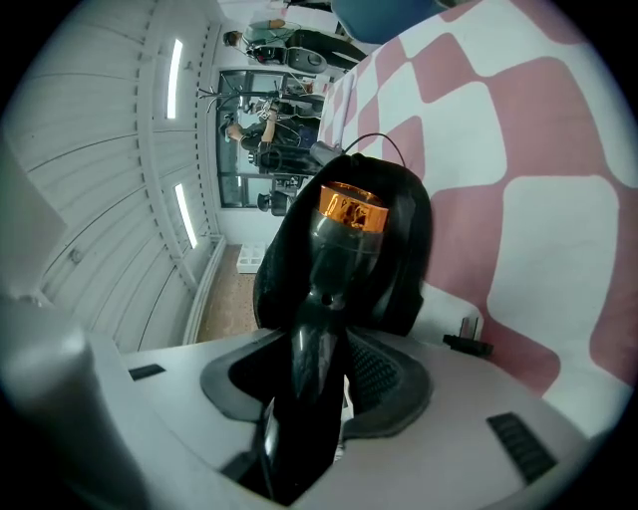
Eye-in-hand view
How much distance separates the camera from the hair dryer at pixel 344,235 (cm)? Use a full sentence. Relative to the camera, the hair dryer at pixel 344,235 sits at a depth of 8.4 cm.
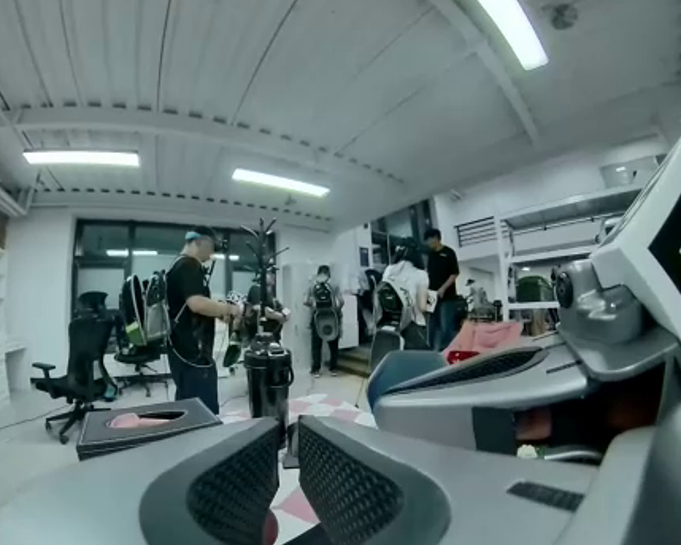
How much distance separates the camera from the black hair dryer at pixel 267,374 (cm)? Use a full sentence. Relative to the camera, the black hair dryer at pixel 267,374 sits at a depth of 36.6 cm.
